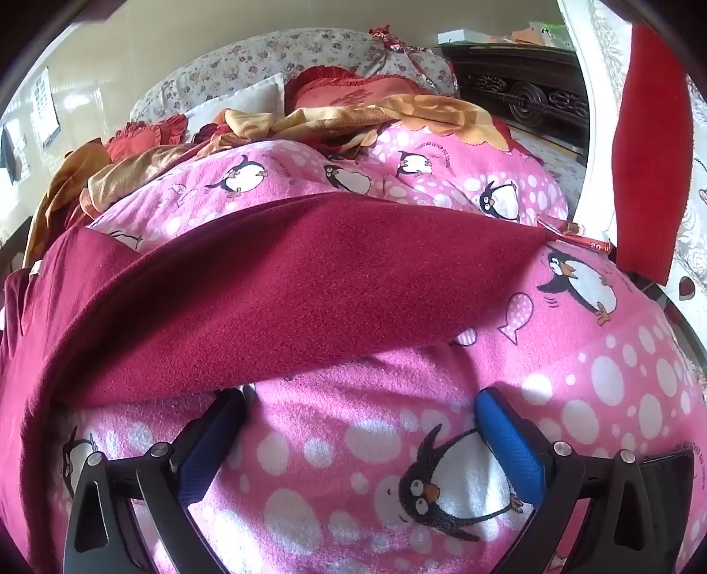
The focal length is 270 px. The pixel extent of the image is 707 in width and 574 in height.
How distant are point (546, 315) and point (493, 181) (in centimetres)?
21.5

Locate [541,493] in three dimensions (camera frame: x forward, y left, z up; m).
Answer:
(0.050, -0.052, -0.050)

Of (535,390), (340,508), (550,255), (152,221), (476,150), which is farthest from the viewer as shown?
(476,150)

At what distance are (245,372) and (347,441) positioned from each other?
0.041 m

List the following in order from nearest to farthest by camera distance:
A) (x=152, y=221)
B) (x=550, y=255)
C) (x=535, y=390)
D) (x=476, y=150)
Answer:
(x=535, y=390)
(x=550, y=255)
(x=152, y=221)
(x=476, y=150)

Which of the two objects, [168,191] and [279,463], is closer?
[279,463]

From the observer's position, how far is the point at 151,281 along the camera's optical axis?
0.091 m

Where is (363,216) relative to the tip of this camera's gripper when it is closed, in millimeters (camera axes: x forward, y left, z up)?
(4, -2, 86)

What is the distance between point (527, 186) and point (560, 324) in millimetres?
234

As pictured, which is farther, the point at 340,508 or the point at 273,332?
the point at 273,332

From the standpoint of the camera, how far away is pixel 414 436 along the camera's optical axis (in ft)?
0.274

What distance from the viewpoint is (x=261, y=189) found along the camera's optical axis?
0.502 feet

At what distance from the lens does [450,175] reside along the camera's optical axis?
0.253 m

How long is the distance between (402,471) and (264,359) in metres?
0.059

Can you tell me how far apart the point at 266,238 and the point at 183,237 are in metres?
0.041

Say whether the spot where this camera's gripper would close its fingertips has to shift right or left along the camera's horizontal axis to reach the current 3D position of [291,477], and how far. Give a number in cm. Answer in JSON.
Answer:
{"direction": "left", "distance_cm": 2.1}

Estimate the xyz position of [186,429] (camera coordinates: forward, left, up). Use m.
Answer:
(0.071, 0.056, -0.038)

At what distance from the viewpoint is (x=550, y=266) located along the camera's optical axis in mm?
107

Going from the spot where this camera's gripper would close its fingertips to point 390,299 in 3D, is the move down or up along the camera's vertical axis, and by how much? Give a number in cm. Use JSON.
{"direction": "up", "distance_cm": 4.2}

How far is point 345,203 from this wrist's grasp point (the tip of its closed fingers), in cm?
10.0

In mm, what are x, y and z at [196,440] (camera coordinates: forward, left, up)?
(67, 49, -39)

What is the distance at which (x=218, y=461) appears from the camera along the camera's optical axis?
7.4 cm

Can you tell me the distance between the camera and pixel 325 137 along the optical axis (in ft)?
1.025

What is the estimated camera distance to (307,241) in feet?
0.396

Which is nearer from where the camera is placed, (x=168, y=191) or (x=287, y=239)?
(x=287, y=239)

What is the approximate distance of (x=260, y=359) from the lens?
0.285 feet

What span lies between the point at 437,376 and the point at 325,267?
60 mm
